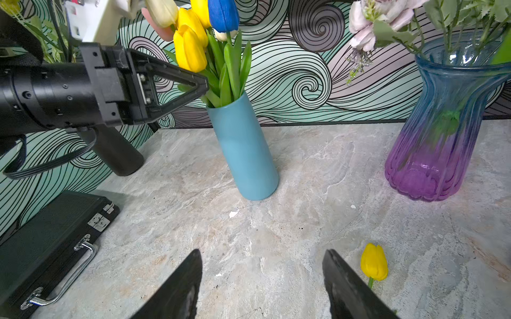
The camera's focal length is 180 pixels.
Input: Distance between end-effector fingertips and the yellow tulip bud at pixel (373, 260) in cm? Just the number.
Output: 24.8
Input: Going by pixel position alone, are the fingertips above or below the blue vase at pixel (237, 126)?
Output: below
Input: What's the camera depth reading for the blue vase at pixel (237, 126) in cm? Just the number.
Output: 29.3
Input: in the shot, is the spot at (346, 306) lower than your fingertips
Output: yes
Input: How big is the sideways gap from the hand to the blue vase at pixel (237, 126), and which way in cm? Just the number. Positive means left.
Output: 4.0
